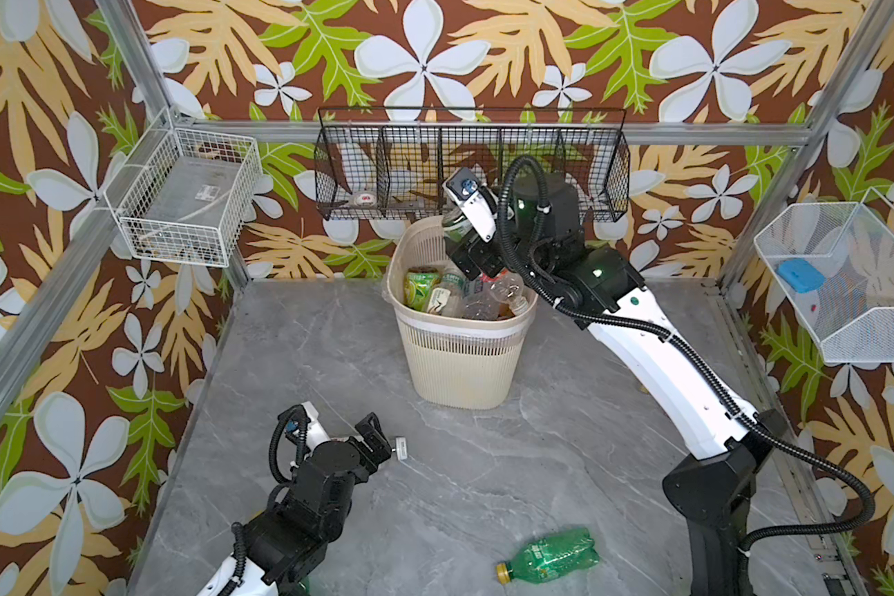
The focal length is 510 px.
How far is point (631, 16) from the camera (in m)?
0.801
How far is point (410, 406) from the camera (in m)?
1.016
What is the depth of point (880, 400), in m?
0.802
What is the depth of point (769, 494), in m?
0.907
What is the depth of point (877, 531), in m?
0.805
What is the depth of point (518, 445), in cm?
96.3
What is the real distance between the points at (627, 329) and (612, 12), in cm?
58.3
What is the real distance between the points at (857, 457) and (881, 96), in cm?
59.3
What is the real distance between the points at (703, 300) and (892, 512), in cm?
56.3
